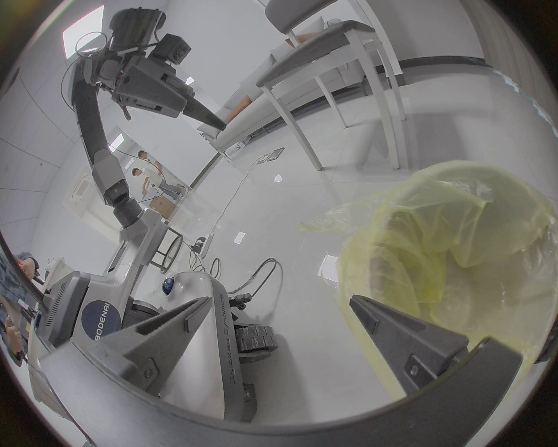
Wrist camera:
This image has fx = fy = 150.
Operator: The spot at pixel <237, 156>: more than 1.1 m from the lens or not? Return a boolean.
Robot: true
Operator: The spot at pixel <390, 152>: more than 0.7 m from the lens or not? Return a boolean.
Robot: false
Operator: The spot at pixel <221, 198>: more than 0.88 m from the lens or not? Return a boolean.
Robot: true
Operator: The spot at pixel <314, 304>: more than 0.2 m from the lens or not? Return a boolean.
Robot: true
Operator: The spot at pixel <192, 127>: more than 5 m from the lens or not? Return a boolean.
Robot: false
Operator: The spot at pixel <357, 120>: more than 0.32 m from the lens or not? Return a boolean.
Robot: true
